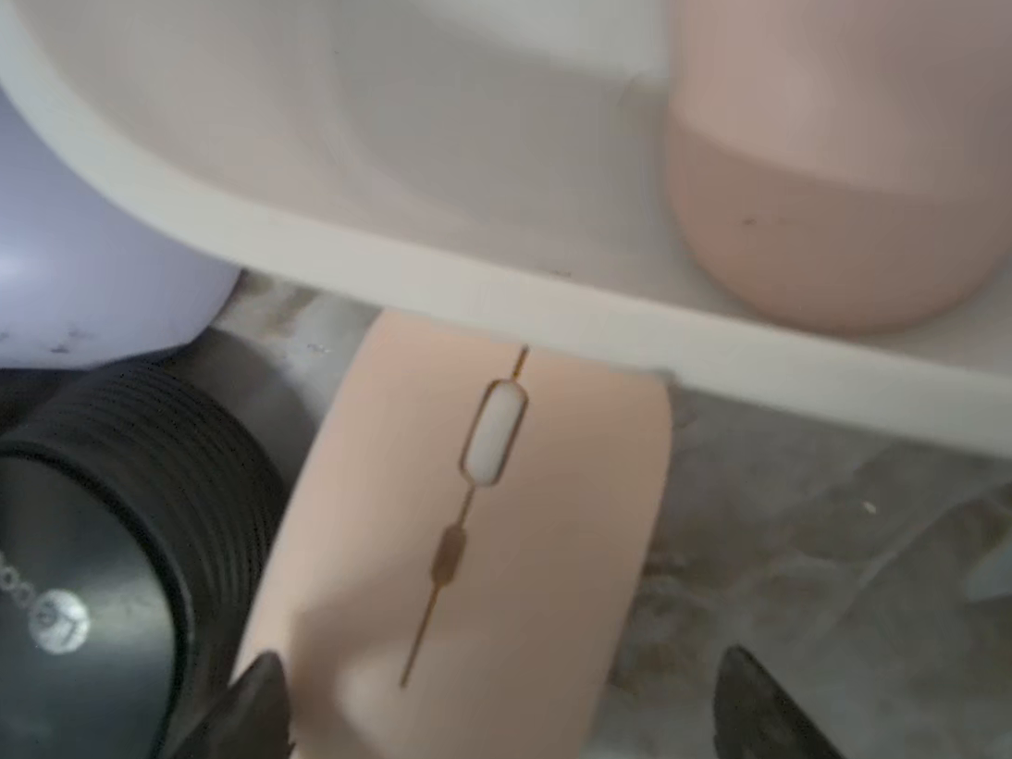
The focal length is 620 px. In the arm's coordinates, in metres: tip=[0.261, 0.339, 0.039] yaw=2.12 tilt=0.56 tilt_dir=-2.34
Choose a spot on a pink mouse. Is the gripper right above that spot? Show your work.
Pink mouse: at (458, 598)
Spot straight below the gripper: (509, 688)
Offset right in the image: about -0.007 m
Offset up in the image: about 0.014 m
Image right, in the arm's axes = (cos(yaw), sin(yaw)) = (cos(2.12), sin(2.12)) = (-0.522, 0.853)
Image up, in the arm's axes = (-sin(yaw), cos(yaw)) = (-0.853, -0.522)
Move = offset right * image right + offset up * image up = -0.007 * (-0.522, 0.853) + 0.014 * (-0.853, -0.522) = (-0.008, -0.013) m
Target = tip + move = (0.261, 0.339) + (-0.008, -0.013) = (0.253, 0.326) m
Length of the move = sqrt((-0.008)^2 + (-0.013)^2) = 0.015 m
Lined up (within 0.02 m)? 0.015 < 0.02, so yes
